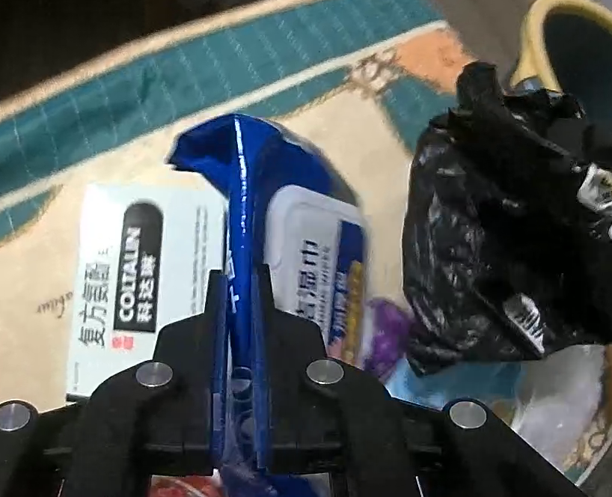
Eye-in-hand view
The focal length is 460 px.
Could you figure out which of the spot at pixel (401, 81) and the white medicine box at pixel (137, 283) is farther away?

spot at pixel (401, 81)

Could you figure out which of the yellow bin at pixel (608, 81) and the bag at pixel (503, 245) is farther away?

yellow bin

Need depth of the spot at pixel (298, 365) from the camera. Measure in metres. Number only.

0.090

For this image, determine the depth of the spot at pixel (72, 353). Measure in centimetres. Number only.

18.6

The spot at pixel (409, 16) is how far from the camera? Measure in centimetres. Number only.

31.6

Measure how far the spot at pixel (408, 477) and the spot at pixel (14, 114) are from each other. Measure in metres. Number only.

0.265

